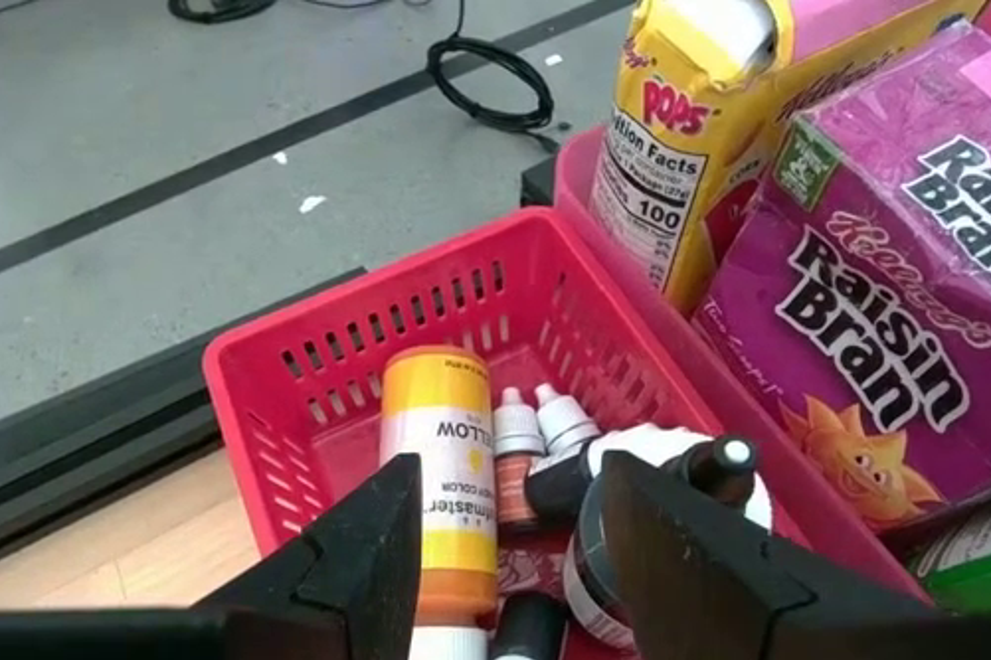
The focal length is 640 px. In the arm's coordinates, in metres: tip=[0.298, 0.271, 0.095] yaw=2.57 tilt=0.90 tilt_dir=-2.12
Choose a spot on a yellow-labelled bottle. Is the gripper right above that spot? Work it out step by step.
Yellow-labelled bottle: pixel (436, 384)
Where the gripper would land: (496, 568)
Error right in the picture ≈ -0.016 m
Error up in the picture ≈ 0.051 m
Picture right, in the arm's axes = (cos(yaw), sin(yaw)) = (cos(2.57), sin(2.57)) = (-0.841, 0.541)
Picture up, in the arm's axes = (-sin(yaw), cos(yaw)) = (-0.541, -0.841)
Move = error right × picture right + error up × picture up = -0.016 × (-0.841, 0.541) + 0.051 × (-0.541, -0.841) = (-0.014, -0.052) m
Target = tip + move = (0.298, 0.271) + (-0.014, -0.052) = (0.284, 0.219) m
Distance to move = √((-0.014)² + (-0.052)²) = 0.054 m
Lined up (within 0.02 m)? 0.054 ≥ 0.02, so no
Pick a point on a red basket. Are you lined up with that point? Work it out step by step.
Red basket: pixel (507, 293)
Where the gripper would land: (496, 568)
Error right in the picture ≈ 0.006 m
Error up in the picture ≈ 0.086 m
Picture right, in the arm's axes = (cos(yaw), sin(yaw)) = (cos(2.57), sin(2.57)) = (-0.841, 0.541)
Picture up, in the arm's axes = (-sin(yaw), cos(yaw)) = (-0.541, -0.841)
Move = error right × picture right + error up × picture up = 0.006 × (-0.841, 0.541) + 0.086 × (-0.541, -0.841) = (-0.052, -0.069) m
Target = tip + move = (0.298, 0.271) + (-0.052, -0.069) = (0.246, 0.202) m
Distance to move = √((-0.052)² + (-0.069)²) = 0.086 m
Lined up (within 0.02 m)? 0.086 ≥ 0.02, so no
